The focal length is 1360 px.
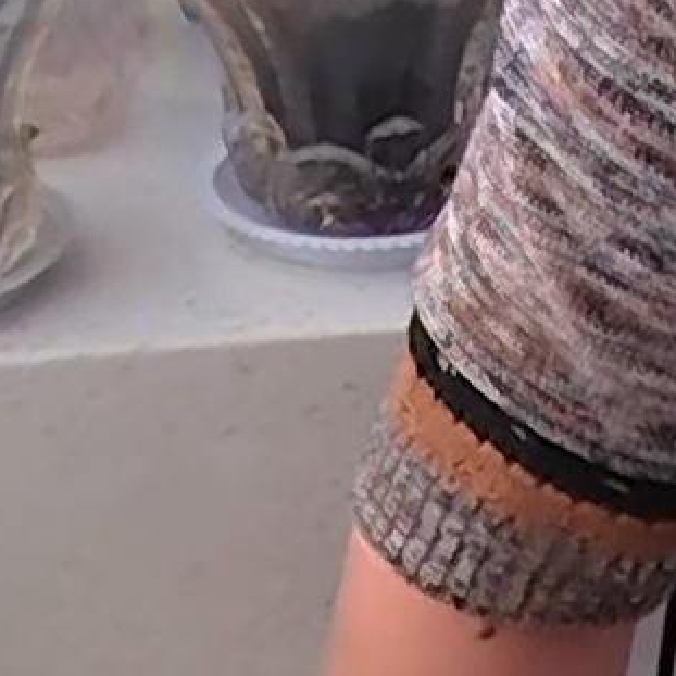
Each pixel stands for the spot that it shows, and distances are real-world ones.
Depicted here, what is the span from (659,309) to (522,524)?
68 mm

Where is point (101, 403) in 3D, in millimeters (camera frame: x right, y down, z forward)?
(-79, 21, 458)

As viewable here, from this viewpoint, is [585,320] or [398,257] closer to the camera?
[585,320]

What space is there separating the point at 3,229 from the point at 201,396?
3.49 inches

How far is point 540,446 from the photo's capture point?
320mm

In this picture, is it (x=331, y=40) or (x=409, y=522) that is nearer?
(x=409, y=522)

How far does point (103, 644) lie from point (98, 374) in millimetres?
124

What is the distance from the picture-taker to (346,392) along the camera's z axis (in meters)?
0.46

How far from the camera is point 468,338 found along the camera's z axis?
322 mm

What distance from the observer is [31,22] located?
42.9 cm

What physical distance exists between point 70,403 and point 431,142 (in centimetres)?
15.2

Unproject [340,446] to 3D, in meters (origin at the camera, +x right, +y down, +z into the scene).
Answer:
(0.001, 0.037, 0.474)

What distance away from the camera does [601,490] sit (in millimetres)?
318

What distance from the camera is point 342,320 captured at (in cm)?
45.8

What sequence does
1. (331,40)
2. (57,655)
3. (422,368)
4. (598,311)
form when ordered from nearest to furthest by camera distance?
1. (598,311)
2. (422,368)
3. (331,40)
4. (57,655)

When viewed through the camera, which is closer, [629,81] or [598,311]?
[629,81]

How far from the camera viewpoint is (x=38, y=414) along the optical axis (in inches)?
18.17

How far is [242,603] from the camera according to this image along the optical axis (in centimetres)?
51.3

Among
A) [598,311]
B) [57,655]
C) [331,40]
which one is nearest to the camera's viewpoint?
[598,311]

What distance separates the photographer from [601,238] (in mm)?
289

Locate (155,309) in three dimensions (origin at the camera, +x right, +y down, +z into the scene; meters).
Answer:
(-0.063, -0.010, 0.473)

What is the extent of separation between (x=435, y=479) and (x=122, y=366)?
14.9 centimetres
